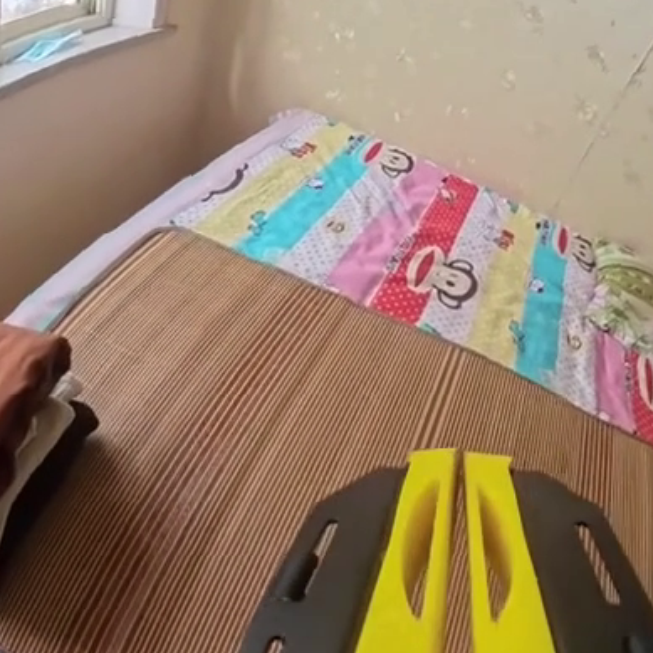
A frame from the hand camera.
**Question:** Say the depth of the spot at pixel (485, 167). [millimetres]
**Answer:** 1932

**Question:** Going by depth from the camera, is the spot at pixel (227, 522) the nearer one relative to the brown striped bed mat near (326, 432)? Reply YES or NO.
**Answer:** YES.

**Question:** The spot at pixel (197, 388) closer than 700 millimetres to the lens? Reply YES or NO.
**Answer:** NO.

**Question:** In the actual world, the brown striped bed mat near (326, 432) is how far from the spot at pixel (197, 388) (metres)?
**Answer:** 0.304

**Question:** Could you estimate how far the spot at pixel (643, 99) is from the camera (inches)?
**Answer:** 58.1

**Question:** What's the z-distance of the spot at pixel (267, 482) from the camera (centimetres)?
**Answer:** 86.8

